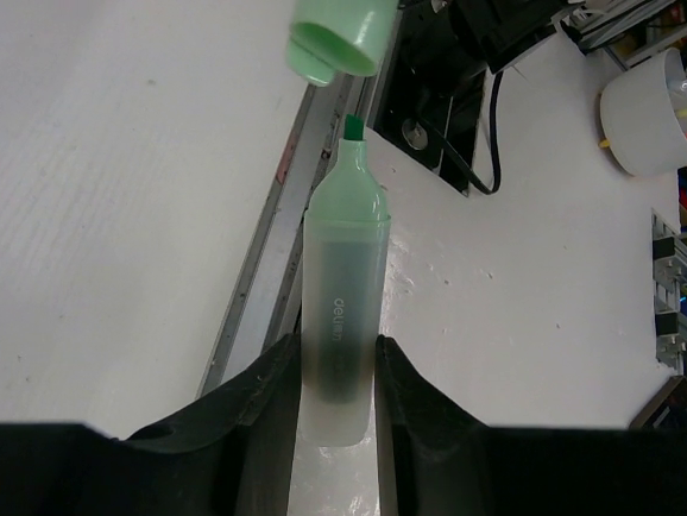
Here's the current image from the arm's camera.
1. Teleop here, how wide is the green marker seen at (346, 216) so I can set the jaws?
0.023 m
